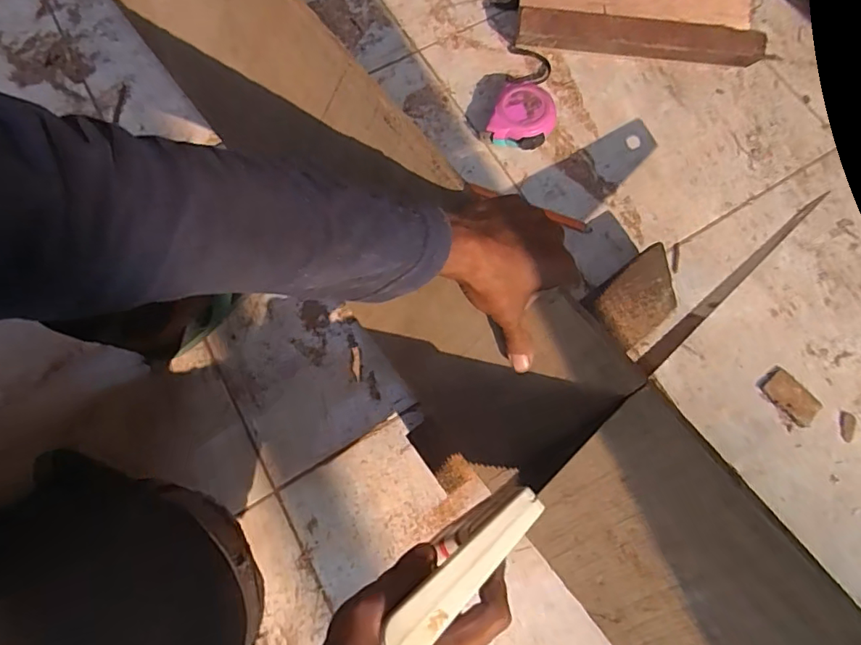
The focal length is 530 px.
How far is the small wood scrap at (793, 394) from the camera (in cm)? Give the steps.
Edges: (766, 373), (813, 421)
True span: about 7.2 cm
Apparent span = sqrt((813 - 766)^2 + (421 - 373)^2) = 67 px
Distance from the camera = focal length * true span / apparent span = 530 * 7.2 / 67 = 57.0 cm
